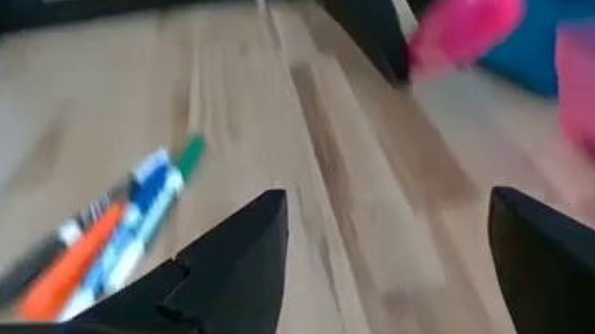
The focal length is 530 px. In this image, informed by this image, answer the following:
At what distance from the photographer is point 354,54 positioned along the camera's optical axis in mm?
489

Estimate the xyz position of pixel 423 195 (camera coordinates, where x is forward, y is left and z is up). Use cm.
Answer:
(31.2, -7.5, -1.7)

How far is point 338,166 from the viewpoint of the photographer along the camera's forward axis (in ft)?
1.14

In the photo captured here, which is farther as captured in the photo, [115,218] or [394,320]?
[115,218]

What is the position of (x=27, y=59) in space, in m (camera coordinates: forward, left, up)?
(0.581, 0.286, 0.115)

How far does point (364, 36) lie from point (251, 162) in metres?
0.24

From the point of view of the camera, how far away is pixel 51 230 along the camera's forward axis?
0.34 metres

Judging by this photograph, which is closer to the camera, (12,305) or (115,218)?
(12,305)

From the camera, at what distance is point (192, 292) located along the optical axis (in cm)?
6.8

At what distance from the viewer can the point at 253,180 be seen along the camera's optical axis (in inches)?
13.65

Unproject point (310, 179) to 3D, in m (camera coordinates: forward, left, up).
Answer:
(0.340, -0.009, -0.007)

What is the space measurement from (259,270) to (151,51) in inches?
20.15

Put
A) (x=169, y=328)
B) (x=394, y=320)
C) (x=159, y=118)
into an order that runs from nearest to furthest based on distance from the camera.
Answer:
(x=169, y=328), (x=394, y=320), (x=159, y=118)

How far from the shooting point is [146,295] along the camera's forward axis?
6.8 centimetres

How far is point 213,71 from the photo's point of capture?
49.4 cm

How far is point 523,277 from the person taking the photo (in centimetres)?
8.8

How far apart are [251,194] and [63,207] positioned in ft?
0.40

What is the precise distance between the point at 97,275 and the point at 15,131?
218 mm

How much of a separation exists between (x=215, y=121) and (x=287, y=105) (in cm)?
5.7

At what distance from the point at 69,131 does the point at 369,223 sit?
0.862ft

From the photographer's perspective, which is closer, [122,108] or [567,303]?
[567,303]

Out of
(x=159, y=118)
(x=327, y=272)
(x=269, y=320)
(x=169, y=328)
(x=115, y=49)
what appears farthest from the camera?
(x=115, y=49)

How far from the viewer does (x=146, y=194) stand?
336 millimetres
